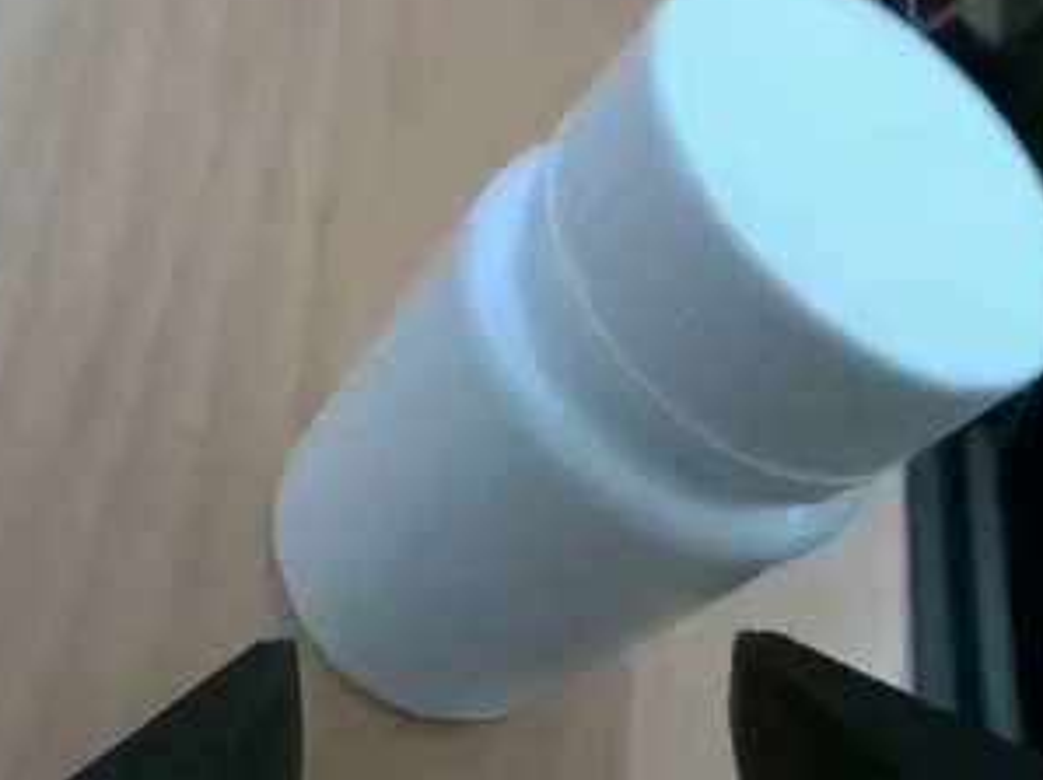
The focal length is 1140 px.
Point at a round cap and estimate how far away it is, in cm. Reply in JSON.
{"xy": [803, 215], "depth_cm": 7.1}
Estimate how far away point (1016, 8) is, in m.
0.195
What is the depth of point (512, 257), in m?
0.085
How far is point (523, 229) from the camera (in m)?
0.085
